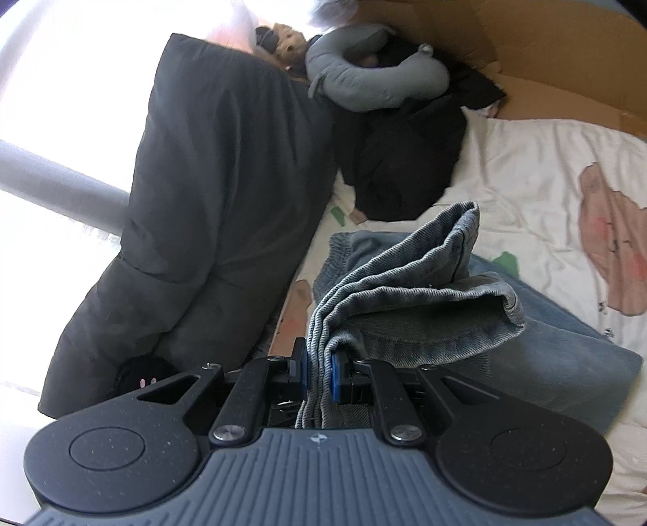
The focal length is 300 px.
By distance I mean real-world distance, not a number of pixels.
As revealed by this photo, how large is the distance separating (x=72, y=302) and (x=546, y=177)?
3.417 ft

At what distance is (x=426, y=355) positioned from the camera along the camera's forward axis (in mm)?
144

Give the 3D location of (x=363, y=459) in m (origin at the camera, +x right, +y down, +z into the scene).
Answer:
(0.007, 0.034, 0.049)

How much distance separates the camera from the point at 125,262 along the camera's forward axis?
54.7 cm

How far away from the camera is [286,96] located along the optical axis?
1.716 feet

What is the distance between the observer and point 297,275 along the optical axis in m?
0.70

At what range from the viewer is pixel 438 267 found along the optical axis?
13.6cm

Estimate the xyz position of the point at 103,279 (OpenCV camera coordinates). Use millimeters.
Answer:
(-494, 3, 535)

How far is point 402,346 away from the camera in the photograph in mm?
143

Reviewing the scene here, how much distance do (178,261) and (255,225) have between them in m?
0.18

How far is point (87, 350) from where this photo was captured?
0.53 metres

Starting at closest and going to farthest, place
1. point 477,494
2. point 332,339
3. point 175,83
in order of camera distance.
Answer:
1. point 477,494
2. point 332,339
3. point 175,83

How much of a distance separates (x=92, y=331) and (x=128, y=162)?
0.39m

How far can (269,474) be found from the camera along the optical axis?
1.77 inches

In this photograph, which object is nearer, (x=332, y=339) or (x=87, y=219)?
(x=332, y=339)

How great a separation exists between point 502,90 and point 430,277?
0.62 m

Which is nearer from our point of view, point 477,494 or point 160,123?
point 477,494
